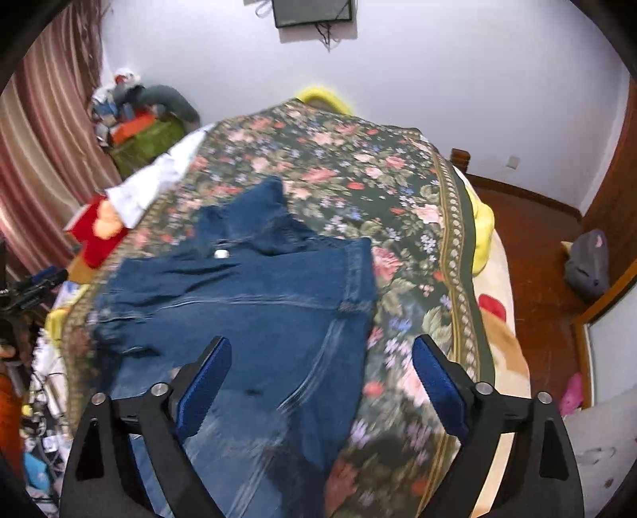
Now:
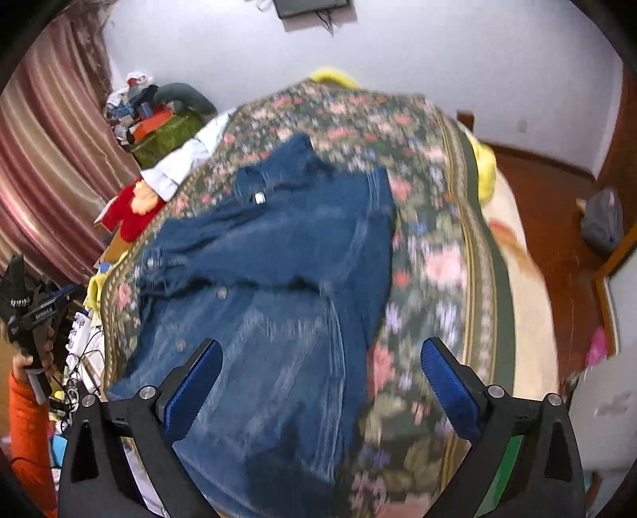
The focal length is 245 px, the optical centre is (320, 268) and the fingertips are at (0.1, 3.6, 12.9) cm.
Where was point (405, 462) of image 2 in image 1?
out of view
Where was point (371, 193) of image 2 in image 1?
[349, 276]
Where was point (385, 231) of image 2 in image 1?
[362, 333]
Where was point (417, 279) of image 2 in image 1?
[391, 388]
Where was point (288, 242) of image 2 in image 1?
[248, 330]
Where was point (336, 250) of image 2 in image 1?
[301, 356]
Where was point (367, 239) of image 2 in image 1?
[338, 349]
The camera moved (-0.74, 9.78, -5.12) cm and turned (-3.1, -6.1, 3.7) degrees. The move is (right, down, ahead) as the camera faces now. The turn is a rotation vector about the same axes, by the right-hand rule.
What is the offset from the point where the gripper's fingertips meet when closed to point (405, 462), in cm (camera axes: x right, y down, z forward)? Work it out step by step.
Same point in image 1: out of view, so can't triangulate
Depth by eye ≈ 15.0 cm
Right of the camera ≈ 7.1 cm
Down from the camera ≈ 16.3 cm
From the fingertips = (right, down, depth) - fingertips = (7.1, 16.3, 15.0) - (0.1, 3.6, 12.9) = (7.0, 12.7, 2.1) cm
If I closed now, would that point be between the fingertips? no
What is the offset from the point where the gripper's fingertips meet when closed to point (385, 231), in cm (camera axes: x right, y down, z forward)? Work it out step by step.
Same point in image 1: (362, 333)
Lens distortion: small
Corrected for the turn = (362, 333) rotated by (3.1, 6.1, -3.7) degrees = (393, 317)
Disparity in y = 317 - 231 = 86 px
Pixels from centre = 317 - 268 = 49 px
Depth = (focal length * move down - pixels from centre * move ahead) / disparity = (245 * 9.78 - 49 * (-5.12)) / 86 = (2396.1 - (-250.88)) / 86 = 2646.98 / 86 = 30.8 cm
Right of the camera ≈ 8.5 cm
Down from the camera ≈ -4.8 cm
From the fingertips = (right, down, depth) - fingertips = (8.5, -4.8, 30.8) - (0.1, 3.6, 12.9) = (8.4, -8.4, 17.9) cm
If I closed now, would that point be between the fingertips? no
